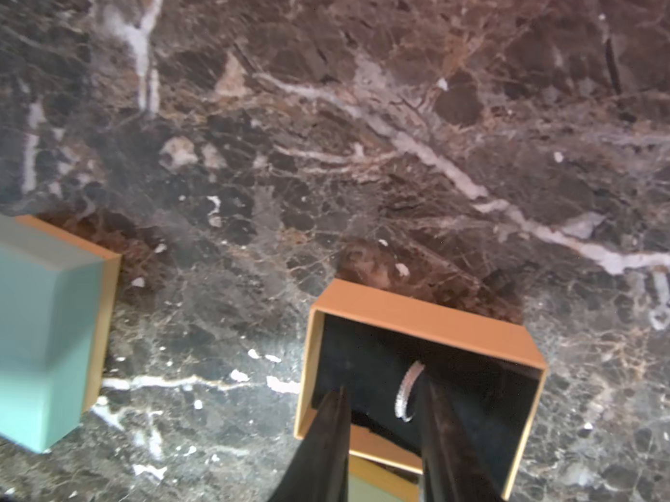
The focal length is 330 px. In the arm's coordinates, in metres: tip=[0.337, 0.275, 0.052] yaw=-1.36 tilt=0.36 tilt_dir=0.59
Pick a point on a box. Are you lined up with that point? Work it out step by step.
Box: at (374, 330)
Where the gripper would land: (390, 369)
Offset right in the picture ~ -0.006 m
Offset up in the picture ~ 0.012 m
Picture right, in the arm's axes = (cos(yaw), sin(yaw)) = (cos(-1.36), sin(-1.36)) = (0.209, -0.978)
Picture up, in the arm's axes = (-sin(yaw), cos(yaw)) = (0.978, 0.209)
Move = offset right * picture right + offset up * picture up = -0.006 * (0.209, -0.978) + 0.012 * (0.978, 0.209) = (0.010, 0.008) m
New position = tip + move = (0.337, 0.275) + (0.010, 0.008) = (0.347, 0.283) m
Length of the move = sqrt(0.010**2 + 0.008**2) = 0.013 m
Lined up (within 0.02 m)? 0.013 < 0.02, so yes
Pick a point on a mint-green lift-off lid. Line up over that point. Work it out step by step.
Mint-green lift-off lid: at (17, 281)
Where the gripper would land: (390, 369)
Offset right in the picture ~ -0.137 m
Offset up in the picture ~ 0.024 m
Picture right, in the arm's axes = (cos(yaw), sin(yaw)) = (cos(-1.36), sin(-1.36)) = (0.209, -0.978)
Picture up, in the arm's axes = (-sin(yaw), cos(yaw)) = (0.978, 0.209)
Move = offset right * picture right + offset up * picture up = -0.137 * (0.209, -0.978) + 0.024 * (0.978, 0.209) = (-0.005, 0.139) m
New position = tip + move = (0.337, 0.275) + (-0.005, 0.139) = (0.332, 0.414) m
Length of the move = sqrt((-0.005)**2 + 0.139**2) = 0.139 m
Lined up before the move (within 0.02 m)? 0.139 >= 0.02, so no
